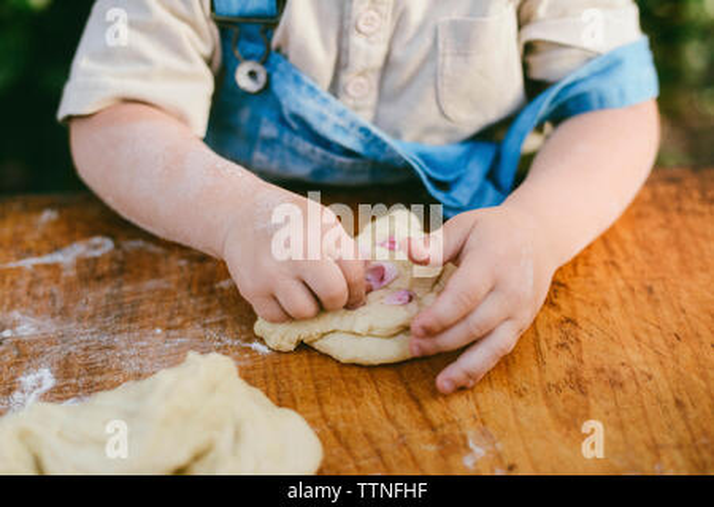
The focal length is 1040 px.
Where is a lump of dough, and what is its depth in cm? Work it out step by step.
Location: (376, 314)
Opposite edges: (281, 350), (421, 233)
Span in pixels = sqrt((421 - 281)**2 + (350 - 233)**2) = 182 px
Physical span ~ 9.5 cm
Distance = focal length * physical span / span in pixels = 1040 * 9.5 / 182 = 54.3 cm
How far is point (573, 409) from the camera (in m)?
0.513
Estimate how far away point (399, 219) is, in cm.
60.6
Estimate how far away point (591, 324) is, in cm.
56.5
